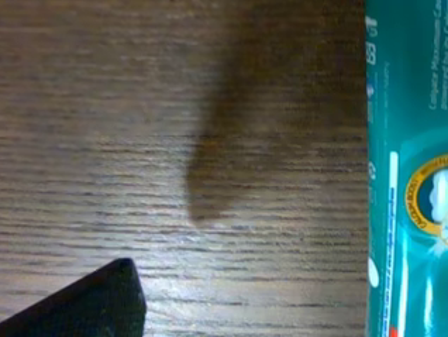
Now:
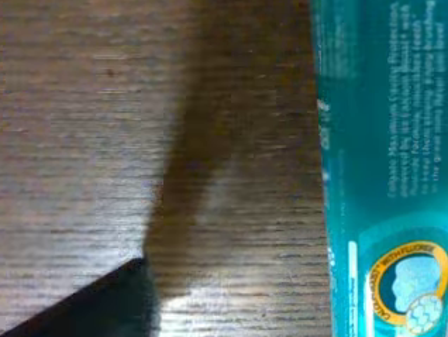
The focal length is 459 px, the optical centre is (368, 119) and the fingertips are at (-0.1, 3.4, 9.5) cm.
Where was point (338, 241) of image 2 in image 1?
[380, 154]
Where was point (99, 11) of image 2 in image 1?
out of view
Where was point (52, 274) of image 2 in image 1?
[111, 192]
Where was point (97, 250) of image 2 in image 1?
[151, 170]
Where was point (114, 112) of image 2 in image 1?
[173, 36]
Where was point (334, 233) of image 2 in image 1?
[376, 146]
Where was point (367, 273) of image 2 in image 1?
[406, 183]
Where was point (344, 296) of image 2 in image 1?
[383, 207]
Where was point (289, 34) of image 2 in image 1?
out of view
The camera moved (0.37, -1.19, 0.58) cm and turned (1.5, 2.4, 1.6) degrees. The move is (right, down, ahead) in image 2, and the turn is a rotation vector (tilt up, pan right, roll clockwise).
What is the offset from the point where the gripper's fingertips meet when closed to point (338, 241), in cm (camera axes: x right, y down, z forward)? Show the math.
Match in image 1: (380, 154)
Lens distortion: small
With the camera's turn undone = (380, 154) rotated by (-1.5, -2.4, -1.6) degrees = (362, 166)
Shift in y = 166 - 241 = -75 px
Pixels from centre = 166 - 119 = 47 px
Depth = (focal length * move down - pixels from centre * move ahead) / shift = (459 * (-1.19) - 47 * 0.58) / (-75) = (-546.21 - 27.26) / (-75) = -573.47 / (-75) = 7.6 cm
Right of the camera = (x - centre x) * depth / focal length = (338 - 368) * 7.6 / 459 = -0.5 cm
Down from the camera = (y - centre y) * depth / focal length = (241 - 119) * 7.6 / 459 = 2.0 cm
Offset = (right, down, depth) - fingertips = (-0.5, 2.0, 7.6) - (-0.1, 3.4, 9.5) = (-0.4, -1.4, -1.9) cm
Would closing now pinch that exact spot? no
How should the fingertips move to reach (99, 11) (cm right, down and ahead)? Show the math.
Match in image 1: out of view, so can't triangulate
Estimated depth: about 8.0 cm
Right of the camera = (x - centre x) * depth / focal length = (99 - 368) * 8.0 / 459 = -4.7 cm
Down from the camera = (y - centre y) * depth / focal length = (11 - 119) * 8.0 / 459 = -1.9 cm
Offset = (right, down, depth) - fingertips = (-4.7, -1.9, 8.0) - (-0.1, 3.4, 9.5) = (-4.6, -5.3, -1.5) cm
Would closing now pinch that exact spot? no
